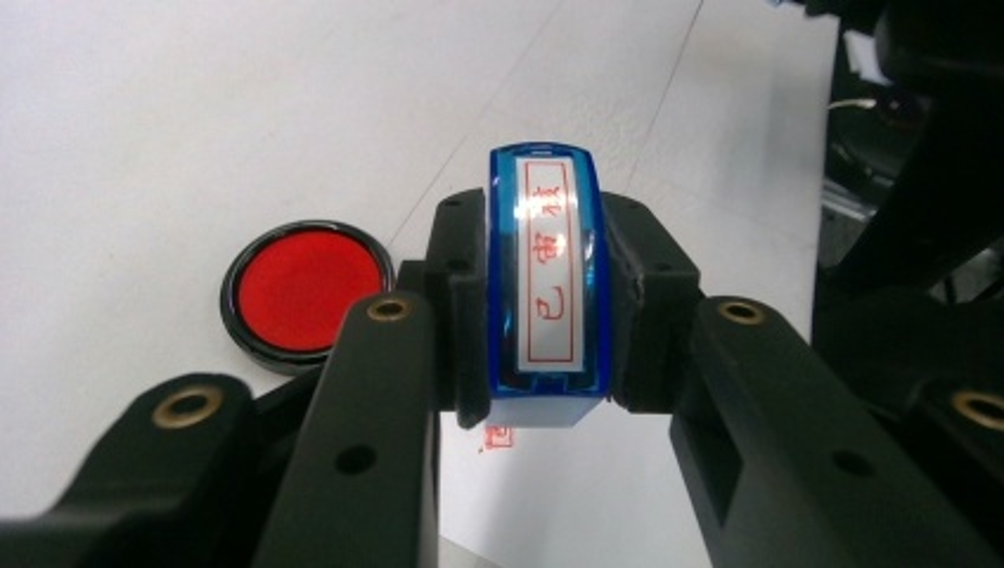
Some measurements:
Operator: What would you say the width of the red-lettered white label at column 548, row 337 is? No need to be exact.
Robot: Somewhere near 1 centimetre.
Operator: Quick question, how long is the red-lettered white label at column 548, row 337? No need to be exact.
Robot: That's around 4 centimetres.
